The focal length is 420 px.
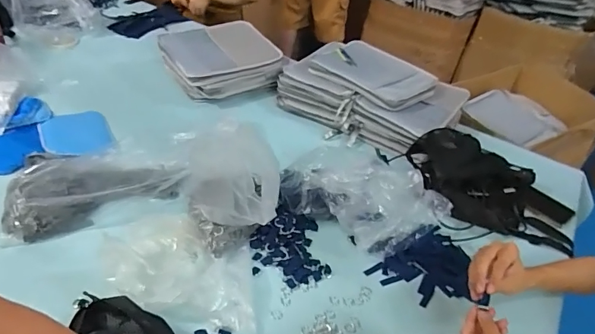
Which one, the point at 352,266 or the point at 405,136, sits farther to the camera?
the point at 405,136

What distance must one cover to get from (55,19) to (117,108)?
442mm

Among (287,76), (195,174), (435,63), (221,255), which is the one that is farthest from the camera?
(435,63)

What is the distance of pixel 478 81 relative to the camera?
1.58m

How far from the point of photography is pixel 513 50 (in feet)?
7.26

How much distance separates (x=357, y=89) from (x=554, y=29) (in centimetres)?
153.0

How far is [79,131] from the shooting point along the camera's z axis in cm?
98.0

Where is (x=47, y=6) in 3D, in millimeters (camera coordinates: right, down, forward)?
(-774, -494, 1312)

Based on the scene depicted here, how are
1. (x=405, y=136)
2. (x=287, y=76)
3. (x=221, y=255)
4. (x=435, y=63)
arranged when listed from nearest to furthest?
(x=221, y=255), (x=405, y=136), (x=287, y=76), (x=435, y=63)

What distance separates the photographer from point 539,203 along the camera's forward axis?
3.102 ft

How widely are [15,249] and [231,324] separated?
0.40m

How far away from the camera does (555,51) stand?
2125mm

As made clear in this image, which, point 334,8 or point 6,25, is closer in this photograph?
point 6,25

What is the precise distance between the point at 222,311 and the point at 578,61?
7.235ft

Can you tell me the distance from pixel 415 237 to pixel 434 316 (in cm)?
15.9

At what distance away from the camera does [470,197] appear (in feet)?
2.96

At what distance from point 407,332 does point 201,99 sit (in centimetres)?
79.4

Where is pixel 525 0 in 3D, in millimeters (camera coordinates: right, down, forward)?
(1073, -778, 2050)

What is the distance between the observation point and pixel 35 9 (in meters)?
1.32

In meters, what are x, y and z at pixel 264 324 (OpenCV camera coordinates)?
(-0.054, 0.260, 0.681)

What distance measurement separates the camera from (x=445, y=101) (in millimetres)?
1135

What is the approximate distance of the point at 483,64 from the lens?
2.31m

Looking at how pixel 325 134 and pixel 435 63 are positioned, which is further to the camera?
pixel 435 63
